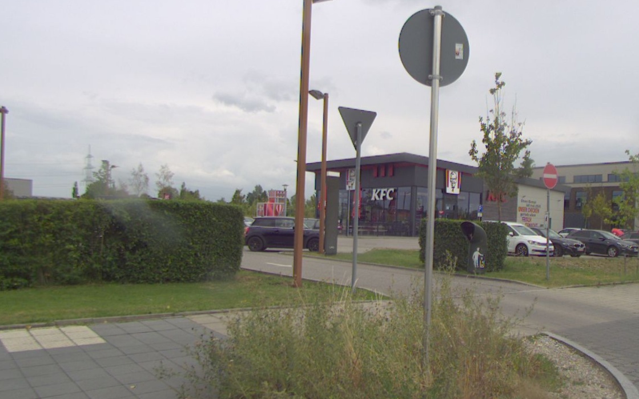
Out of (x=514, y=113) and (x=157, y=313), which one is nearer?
(x=157, y=313)

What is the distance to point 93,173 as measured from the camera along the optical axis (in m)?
57.7

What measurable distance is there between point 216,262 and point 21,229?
3.35m

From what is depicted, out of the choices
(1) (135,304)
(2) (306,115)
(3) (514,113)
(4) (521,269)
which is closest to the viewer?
(1) (135,304)

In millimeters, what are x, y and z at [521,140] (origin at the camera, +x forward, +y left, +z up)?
(16918, -6160, 1726)

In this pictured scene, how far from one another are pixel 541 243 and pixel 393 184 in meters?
22.9

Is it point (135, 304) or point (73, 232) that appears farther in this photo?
point (73, 232)

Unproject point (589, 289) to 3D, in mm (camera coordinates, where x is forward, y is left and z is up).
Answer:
(12240, -6086, -1934)

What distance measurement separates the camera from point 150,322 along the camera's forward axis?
692cm

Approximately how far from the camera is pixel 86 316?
22.8 feet

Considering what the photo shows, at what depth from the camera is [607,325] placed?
8000mm

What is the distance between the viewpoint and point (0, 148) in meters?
26.6

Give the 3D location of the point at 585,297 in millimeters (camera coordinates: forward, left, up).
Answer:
(10823, -5298, -1875)

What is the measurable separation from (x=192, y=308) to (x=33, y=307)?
1942mm

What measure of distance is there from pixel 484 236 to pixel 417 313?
31.1 ft

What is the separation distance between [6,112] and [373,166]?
97.2 ft

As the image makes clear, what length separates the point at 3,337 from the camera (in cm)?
602

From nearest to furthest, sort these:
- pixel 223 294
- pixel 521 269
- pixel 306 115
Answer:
pixel 223 294 → pixel 306 115 → pixel 521 269

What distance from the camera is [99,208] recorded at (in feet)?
33.6

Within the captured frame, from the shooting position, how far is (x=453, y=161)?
4811cm

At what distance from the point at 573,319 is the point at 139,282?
7.45 m

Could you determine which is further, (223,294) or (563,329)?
(223,294)

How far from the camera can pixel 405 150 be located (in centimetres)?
4500
